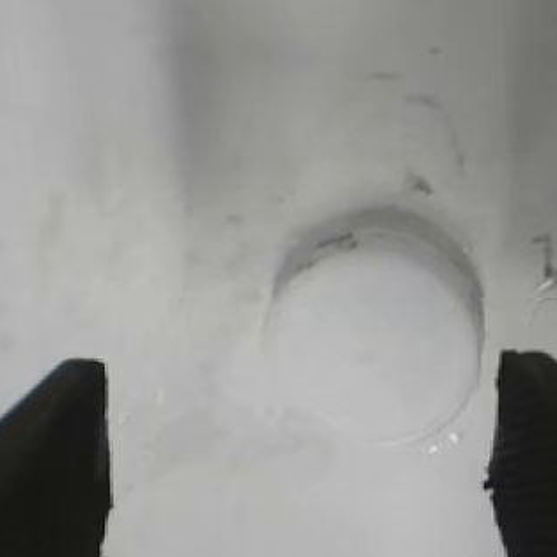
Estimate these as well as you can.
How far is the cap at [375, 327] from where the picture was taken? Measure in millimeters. 152 mm.
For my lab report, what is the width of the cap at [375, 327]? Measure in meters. 0.038 m.
